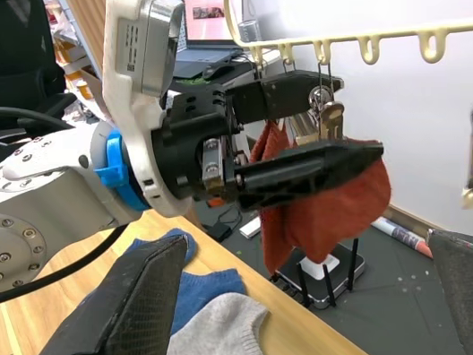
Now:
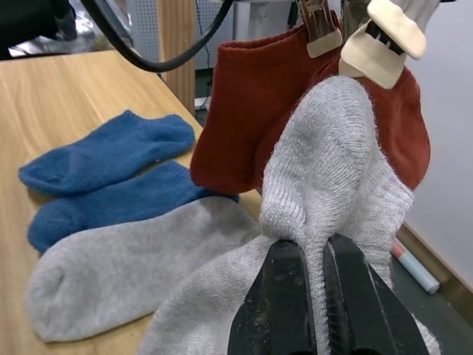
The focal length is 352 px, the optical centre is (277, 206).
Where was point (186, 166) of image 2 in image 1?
[195, 273]
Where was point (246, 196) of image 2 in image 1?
[249, 283]
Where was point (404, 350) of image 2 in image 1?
on the gripper
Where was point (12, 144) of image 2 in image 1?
[54, 303]
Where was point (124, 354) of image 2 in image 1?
out of view
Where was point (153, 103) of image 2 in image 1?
[156, 222]
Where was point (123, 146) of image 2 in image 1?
hidden
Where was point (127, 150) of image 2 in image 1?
hidden
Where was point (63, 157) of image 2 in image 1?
hidden
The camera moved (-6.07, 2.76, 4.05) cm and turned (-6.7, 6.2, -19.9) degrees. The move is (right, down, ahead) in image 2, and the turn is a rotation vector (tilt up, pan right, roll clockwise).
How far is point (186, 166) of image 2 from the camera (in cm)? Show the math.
Match in image 1: (195, 273)
Lens distortion: small
Without the rotation = (195, 273) rotated by (6.7, -6.2, 19.9) degrees = (144, 194)
Disparity in x = 144 − 186 = -42 px
Pixels from centre = 144 − 277 = -133 px
Depth = (focal length × move right − pixels from centre × move ahead) / disparity = (352 × (-6.07) − (-133) × 4.05) / (-42) = (-2136.64 − (-538.65)) / (-42) = -1597.99 / (-42) = 38.0 cm
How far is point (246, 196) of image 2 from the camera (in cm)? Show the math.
Match in image 1: (249, 283)
Lens distortion: small
Without the rotation = (249, 283) rotated by (6.7, -6.2, 19.9) degrees = (194, 222)
Disparity in x = 194 − 246 = -52 px
Pixels from centre = 194 − 277 = -83 px
Depth = (focal length × move right − pixels from centre × move ahead) / disparity = (352 × (-6.07) − (-83) × 4.05) / (-52) = (-2136.64 − (-336.15)) / (-52) = -1800.49 / (-52) = 34.6 cm
